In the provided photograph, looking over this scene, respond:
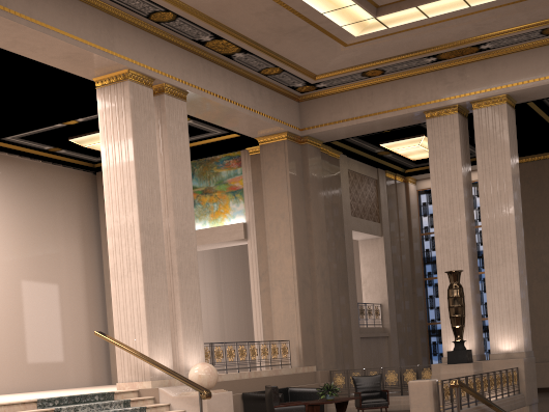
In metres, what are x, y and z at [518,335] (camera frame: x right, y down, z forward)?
(5.01, 2.64, 18.66)

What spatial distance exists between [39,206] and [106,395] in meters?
8.41

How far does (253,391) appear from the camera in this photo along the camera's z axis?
1792cm

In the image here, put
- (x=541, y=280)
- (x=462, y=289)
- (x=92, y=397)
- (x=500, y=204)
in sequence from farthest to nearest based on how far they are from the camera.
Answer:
(x=541, y=280) > (x=500, y=204) > (x=462, y=289) > (x=92, y=397)

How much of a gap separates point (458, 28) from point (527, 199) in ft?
28.7

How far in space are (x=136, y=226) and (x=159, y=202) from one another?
0.78m

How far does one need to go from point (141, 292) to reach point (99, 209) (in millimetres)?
8342

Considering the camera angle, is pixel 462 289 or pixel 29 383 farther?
pixel 29 383

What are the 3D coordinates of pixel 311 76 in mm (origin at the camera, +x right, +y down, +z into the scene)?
(777, -2703, 20227)

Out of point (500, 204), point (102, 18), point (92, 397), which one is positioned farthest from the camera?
point (500, 204)

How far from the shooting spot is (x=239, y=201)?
22281 mm

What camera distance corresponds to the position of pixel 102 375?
22.7m

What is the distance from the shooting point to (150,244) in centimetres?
1576

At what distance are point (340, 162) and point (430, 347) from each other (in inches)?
278

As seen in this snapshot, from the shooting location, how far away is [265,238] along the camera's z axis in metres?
21.8

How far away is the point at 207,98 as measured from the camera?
1797 cm

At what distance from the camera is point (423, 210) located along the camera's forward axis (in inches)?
1092

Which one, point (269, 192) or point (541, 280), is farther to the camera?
point (541, 280)

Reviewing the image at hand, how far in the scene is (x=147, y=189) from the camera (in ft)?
52.3

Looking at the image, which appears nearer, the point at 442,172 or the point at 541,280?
the point at 442,172

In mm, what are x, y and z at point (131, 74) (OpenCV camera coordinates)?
(-2436, -2188, 16028)

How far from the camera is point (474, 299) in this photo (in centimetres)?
1946

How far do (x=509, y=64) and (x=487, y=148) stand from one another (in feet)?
5.53
